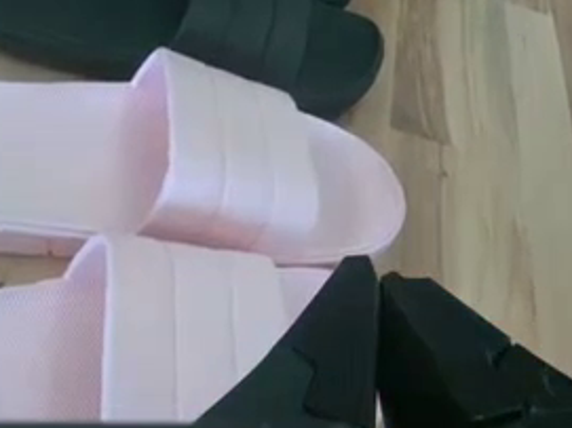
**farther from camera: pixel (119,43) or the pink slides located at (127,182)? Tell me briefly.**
My answer is pixel (119,43).

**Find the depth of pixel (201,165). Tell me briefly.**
0.274 metres, roughly.

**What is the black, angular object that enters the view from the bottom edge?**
It is the gripper of the robot or hand-held device.

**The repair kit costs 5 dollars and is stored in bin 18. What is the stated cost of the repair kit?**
5 dollars

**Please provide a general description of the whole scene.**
Pale pink slide sandals lie side by side on a light wood-patterned surface, with dark footwear beyond them at the top of the view. The black jaws of a gripper extend into the view from the bottom, partly covering the nearest pink sandal.

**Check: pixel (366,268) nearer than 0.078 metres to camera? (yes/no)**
No.

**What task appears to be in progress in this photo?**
The gripper appears to be handling or arranging footwear.

